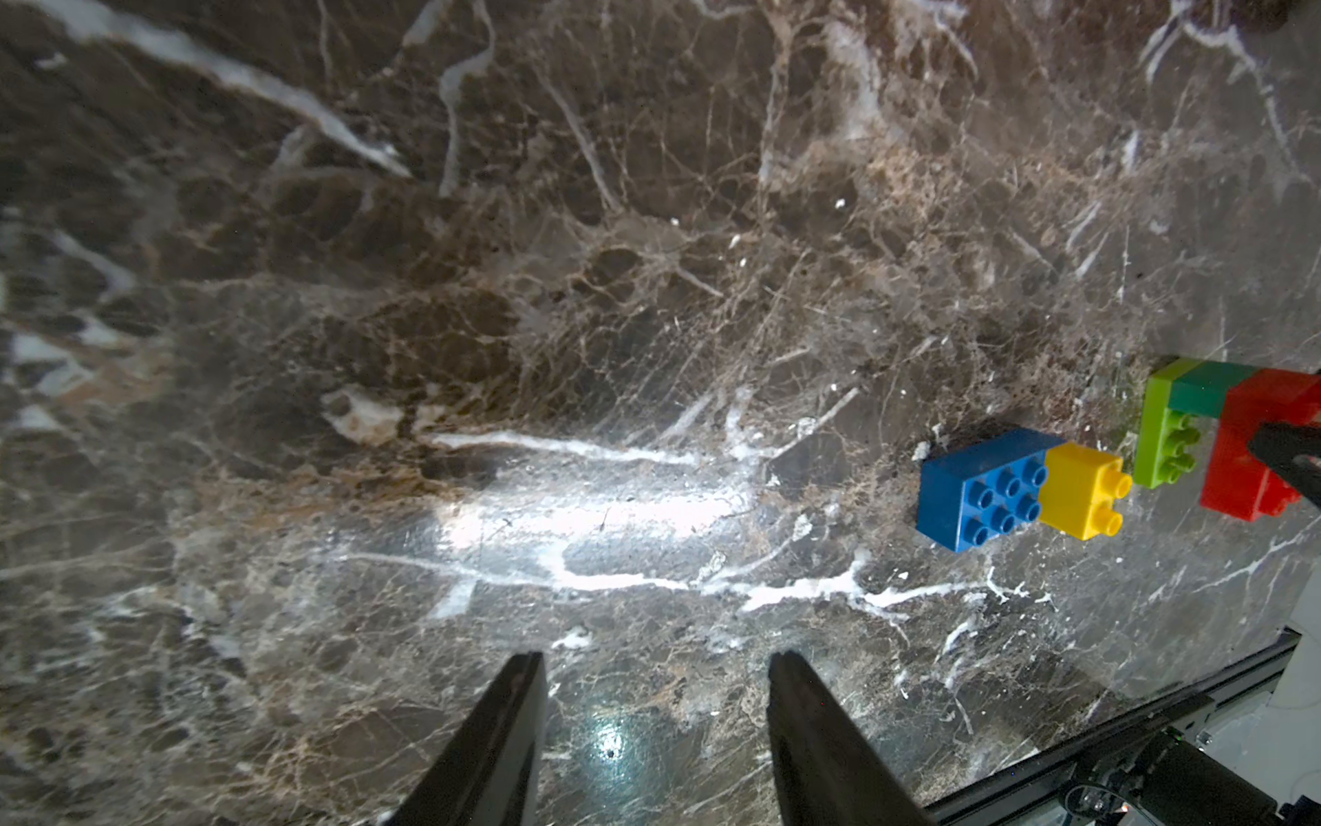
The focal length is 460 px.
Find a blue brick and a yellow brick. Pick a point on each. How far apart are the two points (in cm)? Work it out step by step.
Blue brick: pixel (980, 494), depth ≈ 18.0 cm
Yellow brick: pixel (1079, 500), depth ≈ 18.7 cm
Offset across the image ≈ 4.6 cm
Depth offset = 18.7 − 18.0 = 0.7 cm
Distance = √(offset across the image² + depth offset²) = √(4.6² + 0.7²) = 4.7 cm
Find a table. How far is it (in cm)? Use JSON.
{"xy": [499, 287], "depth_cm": 11.8}
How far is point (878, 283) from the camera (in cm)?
16.4
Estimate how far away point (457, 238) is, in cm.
11.2
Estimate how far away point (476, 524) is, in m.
0.132
